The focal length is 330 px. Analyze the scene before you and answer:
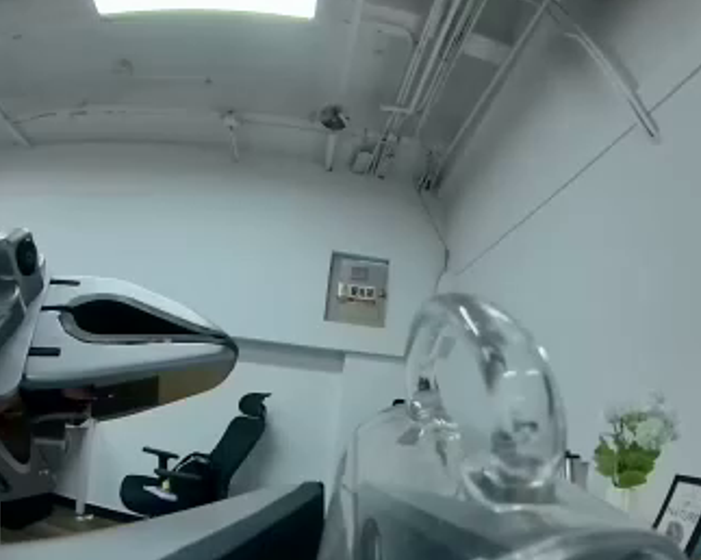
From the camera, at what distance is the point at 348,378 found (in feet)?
7.277

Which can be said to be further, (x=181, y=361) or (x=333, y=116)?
(x=333, y=116)

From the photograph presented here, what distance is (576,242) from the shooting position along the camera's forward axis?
1.302 metres

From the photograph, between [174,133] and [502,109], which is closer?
[502,109]

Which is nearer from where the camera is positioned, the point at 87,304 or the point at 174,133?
the point at 87,304

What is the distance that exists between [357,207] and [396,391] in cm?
145.4

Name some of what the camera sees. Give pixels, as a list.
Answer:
- cup (489, 406)

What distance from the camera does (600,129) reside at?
118.5 cm

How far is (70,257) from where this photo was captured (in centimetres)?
209.3

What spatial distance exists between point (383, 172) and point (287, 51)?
3.934 ft

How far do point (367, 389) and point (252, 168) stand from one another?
1.956 meters

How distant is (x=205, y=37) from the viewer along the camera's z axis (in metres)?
1.787

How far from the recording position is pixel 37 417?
11.8cm

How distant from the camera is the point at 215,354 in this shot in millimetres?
162

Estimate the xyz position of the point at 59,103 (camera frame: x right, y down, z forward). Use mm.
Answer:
(-2362, -1577, 2034)

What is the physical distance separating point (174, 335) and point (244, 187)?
101.71 inches

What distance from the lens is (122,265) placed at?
7.062 ft

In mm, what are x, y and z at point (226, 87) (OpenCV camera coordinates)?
(-851, -1391, 2122)
